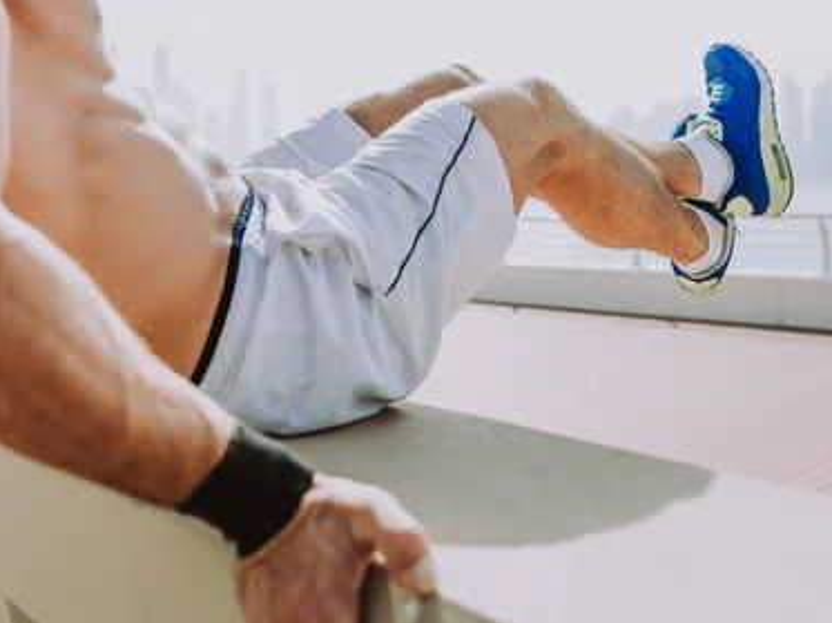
Prompt: i need the depth for the black wristband
Response: 66.7 cm

Prompt: i need the depth for the point at (128, 452)
Response: 66.7 cm

Prompt: i need the depth for the point at (79, 407)
Response: 66.5 cm

Prompt: i need the depth for the point at (112, 369)
Response: 68.0 cm

Prompt: i need the depth for the point at (284, 487)
Response: 67.0 cm

Prompt: Give the 3D distance separating the black wristband at (250, 492) and the point at (284, 487).
Response: 2.2 cm

Prompt: The point at (128, 452) and the point at (79, 407): distance?
Response: 4.4 cm

